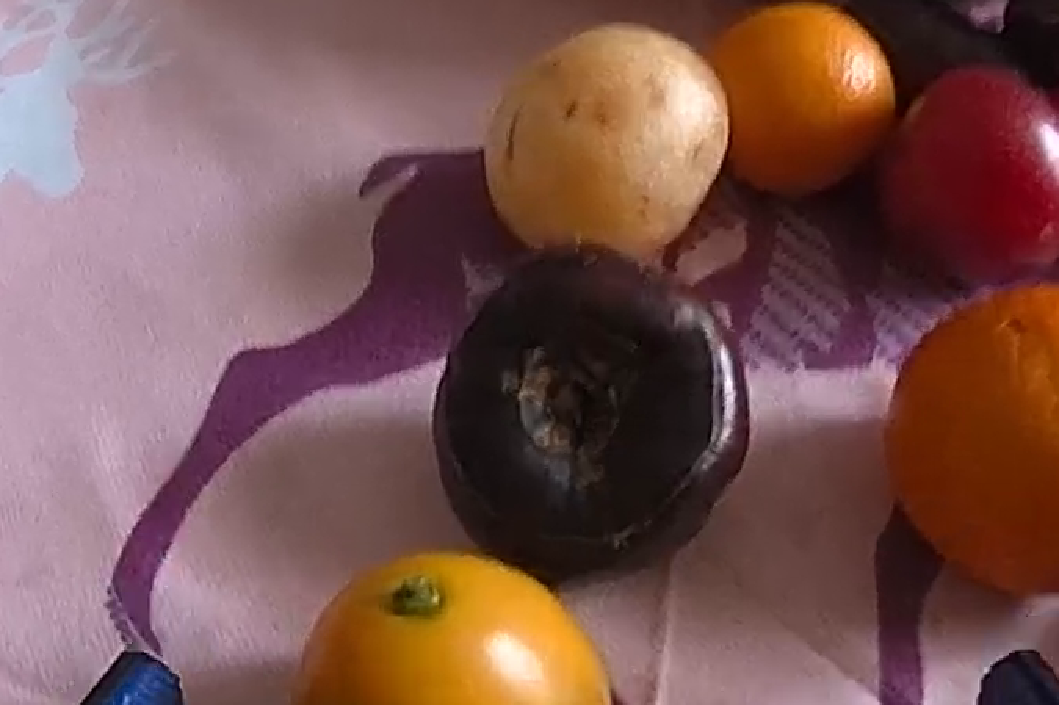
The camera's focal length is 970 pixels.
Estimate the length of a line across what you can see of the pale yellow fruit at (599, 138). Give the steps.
Real span ≈ 4.0 cm
Opposite edges: (488, 127), (728, 151)
Span in the image = √((728 - 488)² + (151 - 127)²) = 241 px
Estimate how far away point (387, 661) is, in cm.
9.3
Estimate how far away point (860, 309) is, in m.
0.16
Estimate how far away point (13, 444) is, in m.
0.15
